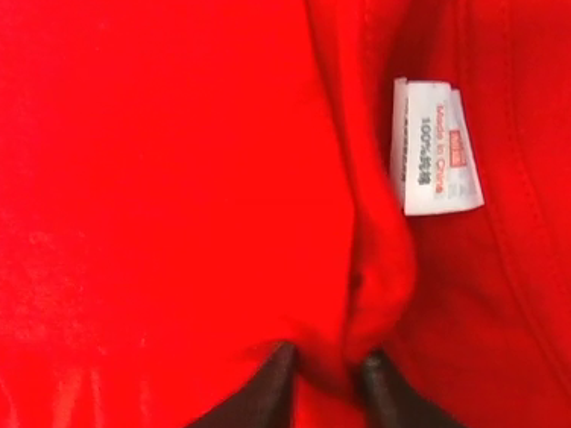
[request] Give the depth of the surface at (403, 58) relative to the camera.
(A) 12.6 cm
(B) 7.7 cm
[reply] A
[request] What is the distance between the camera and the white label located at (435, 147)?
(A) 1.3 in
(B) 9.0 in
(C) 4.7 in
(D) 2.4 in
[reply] C
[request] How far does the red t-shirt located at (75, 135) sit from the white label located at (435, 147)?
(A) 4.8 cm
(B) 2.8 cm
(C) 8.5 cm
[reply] C
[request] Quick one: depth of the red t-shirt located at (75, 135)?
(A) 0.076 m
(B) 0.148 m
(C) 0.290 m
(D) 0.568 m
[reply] B
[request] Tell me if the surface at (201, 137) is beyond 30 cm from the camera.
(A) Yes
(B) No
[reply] B
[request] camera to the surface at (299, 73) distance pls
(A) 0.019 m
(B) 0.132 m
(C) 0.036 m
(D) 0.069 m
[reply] B
